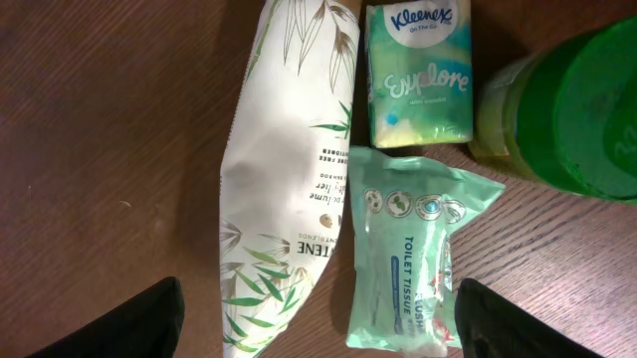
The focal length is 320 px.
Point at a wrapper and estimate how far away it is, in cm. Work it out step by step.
Pixel: (284, 165)
Edge pixels: (220, 173), (345, 184)
Span in pixels = √((345 - 220)² + (184 - 173)²) = 125 px
True span ≈ 6.3 cm
Depth = focal length · true span / span in pixels = 320 · 6.3 / 125 = 16.1 cm
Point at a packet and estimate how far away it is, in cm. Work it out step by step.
Pixel: (419, 30)
Edge pixels: (368, 75), (470, 72)
Span in pixels = √((470 - 368)² + (75 - 72)²) = 102 px
True span ≈ 5.1 cm
Depth = focal length · true span / span in pixels = 320 · 5.1 / 102 = 16.0 cm
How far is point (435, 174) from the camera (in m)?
0.159
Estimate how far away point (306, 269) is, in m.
0.158
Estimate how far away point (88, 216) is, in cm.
21.8
